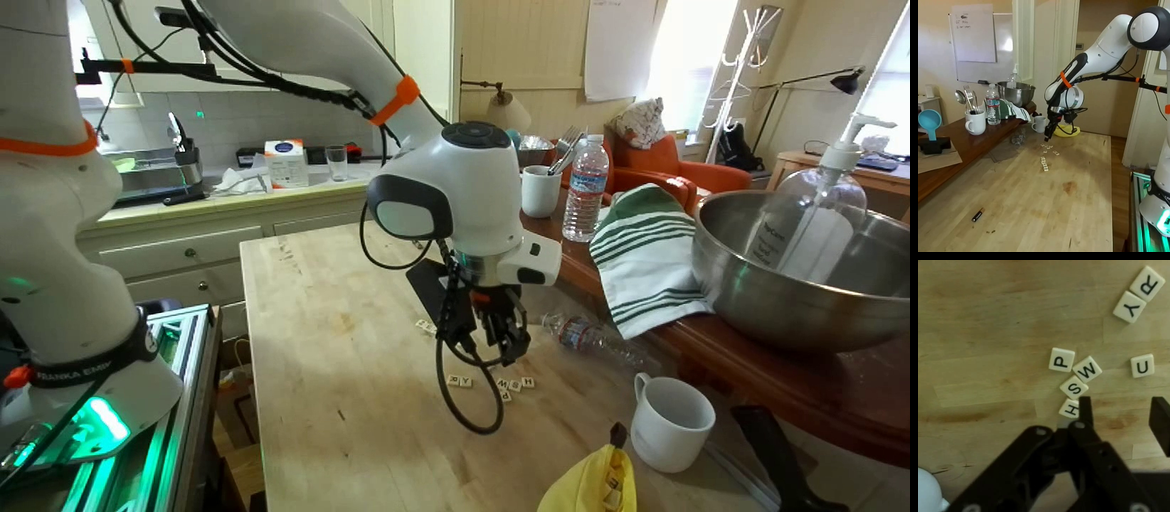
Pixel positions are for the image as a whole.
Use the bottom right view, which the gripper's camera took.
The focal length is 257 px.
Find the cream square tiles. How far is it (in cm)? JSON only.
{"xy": [1143, 365], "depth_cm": 21.7}
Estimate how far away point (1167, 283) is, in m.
0.186
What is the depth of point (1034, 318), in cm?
19.2
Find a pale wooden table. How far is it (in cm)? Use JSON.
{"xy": [988, 312], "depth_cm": 18.7}
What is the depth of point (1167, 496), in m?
0.084
